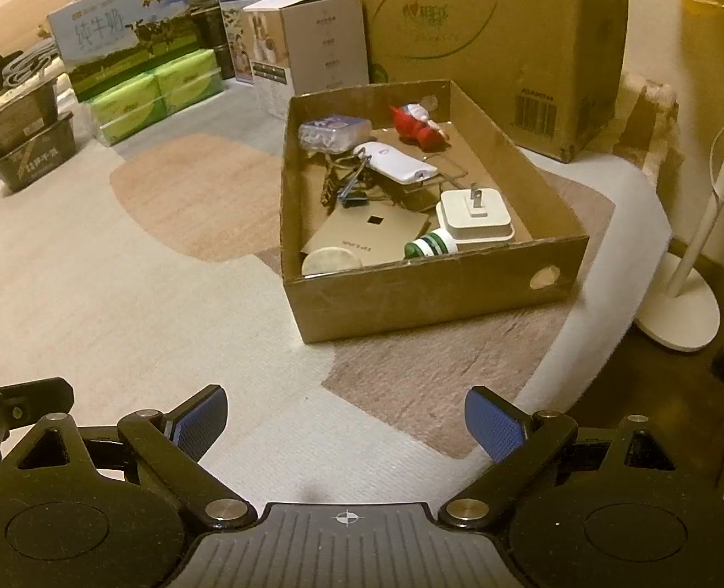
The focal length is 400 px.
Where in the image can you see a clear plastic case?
(331,129)

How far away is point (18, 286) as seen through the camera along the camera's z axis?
14.60 inches

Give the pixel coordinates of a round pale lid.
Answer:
(331, 261)

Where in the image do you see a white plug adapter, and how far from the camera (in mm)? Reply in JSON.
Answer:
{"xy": [477, 217], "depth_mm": 327}

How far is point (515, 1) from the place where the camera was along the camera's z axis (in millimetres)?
341

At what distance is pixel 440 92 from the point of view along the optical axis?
1.588 ft

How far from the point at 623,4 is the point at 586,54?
0.623 ft

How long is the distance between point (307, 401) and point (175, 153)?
46.6 cm

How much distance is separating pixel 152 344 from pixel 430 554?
1.020 ft

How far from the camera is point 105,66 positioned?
56.6cm

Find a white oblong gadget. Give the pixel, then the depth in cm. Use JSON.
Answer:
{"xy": [394, 164], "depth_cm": 38.0}

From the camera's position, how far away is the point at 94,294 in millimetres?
347

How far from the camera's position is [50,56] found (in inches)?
34.56

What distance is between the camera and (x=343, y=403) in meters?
0.25

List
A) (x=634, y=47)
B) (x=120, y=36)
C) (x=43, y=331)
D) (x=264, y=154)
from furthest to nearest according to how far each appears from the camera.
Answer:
(x=634, y=47), (x=120, y=36), (x=264, y=154), (x=43, y=331)

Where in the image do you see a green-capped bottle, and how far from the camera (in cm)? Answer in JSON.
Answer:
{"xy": [430, 243], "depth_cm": 30.9}

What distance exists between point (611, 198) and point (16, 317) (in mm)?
666

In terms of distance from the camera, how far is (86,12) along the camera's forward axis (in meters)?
0.48

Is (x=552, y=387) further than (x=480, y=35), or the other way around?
(x=480, y=35)

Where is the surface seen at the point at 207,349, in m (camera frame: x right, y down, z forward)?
(-0.117, 0.042, 0.295)

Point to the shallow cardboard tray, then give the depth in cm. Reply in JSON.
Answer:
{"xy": [436, 292], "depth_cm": 26.8}

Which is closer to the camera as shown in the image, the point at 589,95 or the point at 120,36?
the point at 589,95

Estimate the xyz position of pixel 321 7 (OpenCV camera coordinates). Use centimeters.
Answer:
(-5.0, -37.9, 44.7)
